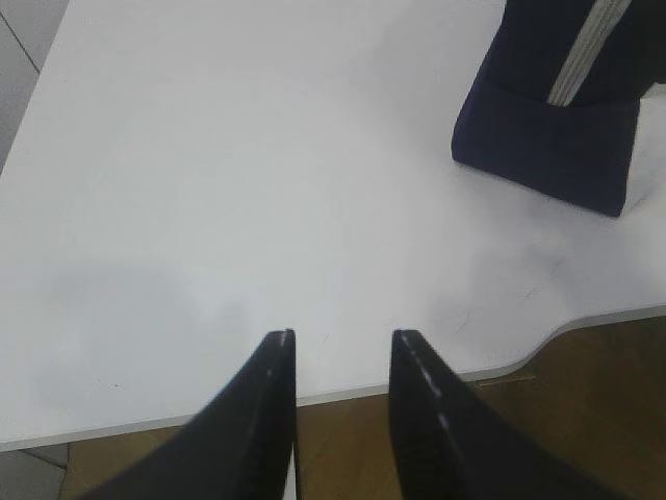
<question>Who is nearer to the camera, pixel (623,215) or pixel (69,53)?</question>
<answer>Pixel (623,215)</answer>
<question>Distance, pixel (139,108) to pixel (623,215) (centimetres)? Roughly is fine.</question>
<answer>45cm</answer>
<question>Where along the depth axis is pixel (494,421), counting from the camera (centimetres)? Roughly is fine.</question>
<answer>8cm</answer>
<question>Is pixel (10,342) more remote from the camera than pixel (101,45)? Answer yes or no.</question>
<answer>No</answer>
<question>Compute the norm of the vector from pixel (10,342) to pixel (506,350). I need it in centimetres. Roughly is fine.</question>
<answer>35cm</answer>
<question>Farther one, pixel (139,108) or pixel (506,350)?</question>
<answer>Pixel (139,108)</answer>
